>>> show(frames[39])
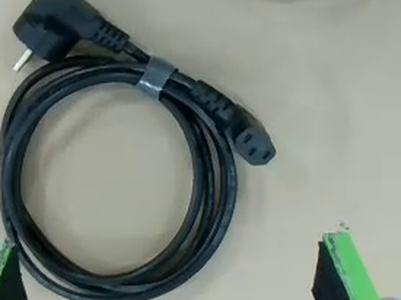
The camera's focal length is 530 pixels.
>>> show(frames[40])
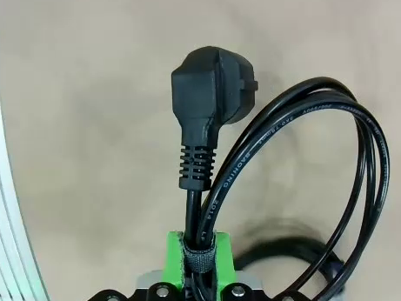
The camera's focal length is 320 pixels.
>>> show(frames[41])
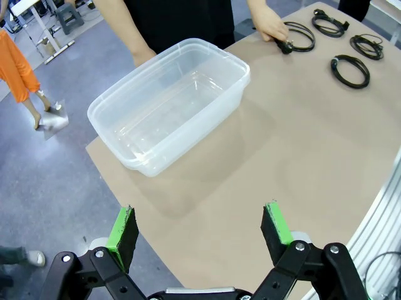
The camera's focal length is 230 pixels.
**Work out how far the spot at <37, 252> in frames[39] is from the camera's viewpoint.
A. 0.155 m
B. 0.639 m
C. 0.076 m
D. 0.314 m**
D

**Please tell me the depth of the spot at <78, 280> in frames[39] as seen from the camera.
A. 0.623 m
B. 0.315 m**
B

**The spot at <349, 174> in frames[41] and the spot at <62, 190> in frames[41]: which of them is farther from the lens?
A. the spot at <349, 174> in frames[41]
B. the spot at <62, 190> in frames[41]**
B

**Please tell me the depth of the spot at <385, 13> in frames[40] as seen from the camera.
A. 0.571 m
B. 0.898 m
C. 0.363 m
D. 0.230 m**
D

